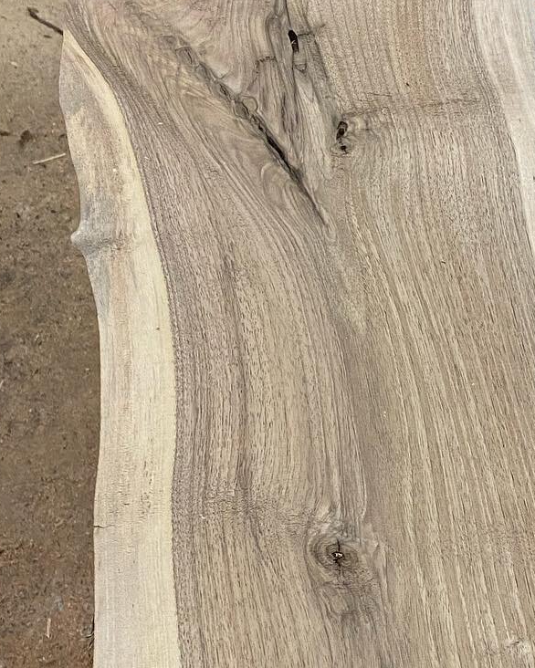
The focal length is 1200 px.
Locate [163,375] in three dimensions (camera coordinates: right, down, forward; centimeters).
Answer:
(-7, 3, 88)

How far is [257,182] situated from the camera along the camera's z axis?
103cm

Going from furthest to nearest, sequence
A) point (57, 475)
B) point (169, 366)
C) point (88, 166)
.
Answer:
point (57, 475) → point (88, 166) → point (169, 366)

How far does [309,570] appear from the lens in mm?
771

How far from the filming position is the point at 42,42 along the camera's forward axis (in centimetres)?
291

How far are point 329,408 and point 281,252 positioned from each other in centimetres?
17

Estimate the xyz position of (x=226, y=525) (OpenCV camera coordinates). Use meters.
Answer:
(-0.03, 0.13, 0.79)

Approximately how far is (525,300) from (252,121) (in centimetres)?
32

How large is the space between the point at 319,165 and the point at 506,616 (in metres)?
0.46

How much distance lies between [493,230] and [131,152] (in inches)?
12.5

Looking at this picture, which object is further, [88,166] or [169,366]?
[88,166]

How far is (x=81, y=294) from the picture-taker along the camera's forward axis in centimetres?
243

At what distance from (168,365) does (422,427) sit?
0.19 m

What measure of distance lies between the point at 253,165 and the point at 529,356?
0.31 metres

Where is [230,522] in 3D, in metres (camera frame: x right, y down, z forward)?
(-0.02, 0.13, 0.80)

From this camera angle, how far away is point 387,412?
2.81 ft

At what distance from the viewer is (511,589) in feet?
2.46

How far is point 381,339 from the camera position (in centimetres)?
90

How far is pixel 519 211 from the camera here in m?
0.99

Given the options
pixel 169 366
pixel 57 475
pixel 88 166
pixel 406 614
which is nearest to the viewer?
pixel 406 614

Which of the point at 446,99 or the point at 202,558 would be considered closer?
the point at 202,558

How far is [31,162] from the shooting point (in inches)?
105
